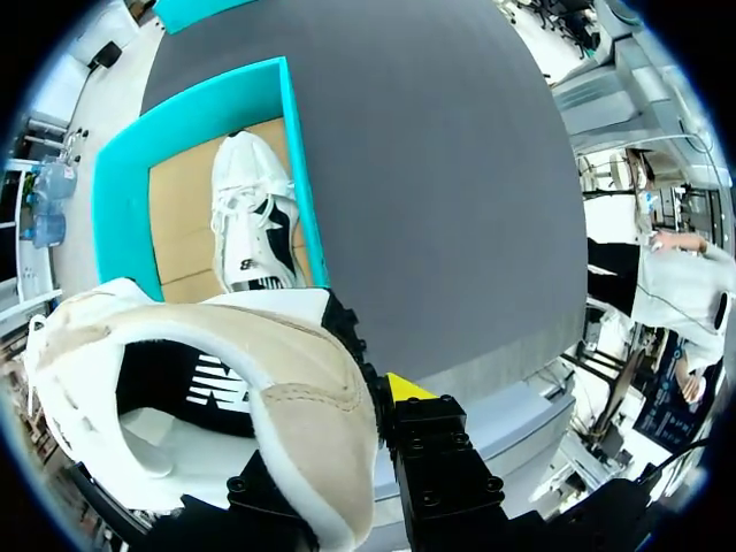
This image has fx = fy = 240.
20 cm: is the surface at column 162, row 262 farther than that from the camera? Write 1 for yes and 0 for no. 1
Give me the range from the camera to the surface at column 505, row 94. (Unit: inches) 13.5 in
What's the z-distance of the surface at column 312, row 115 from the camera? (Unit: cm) 30.4 cm
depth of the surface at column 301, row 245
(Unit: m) 0.331 m
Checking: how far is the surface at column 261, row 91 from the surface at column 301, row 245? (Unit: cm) 22.5 cm
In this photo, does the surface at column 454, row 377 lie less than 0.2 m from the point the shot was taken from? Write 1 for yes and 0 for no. 0
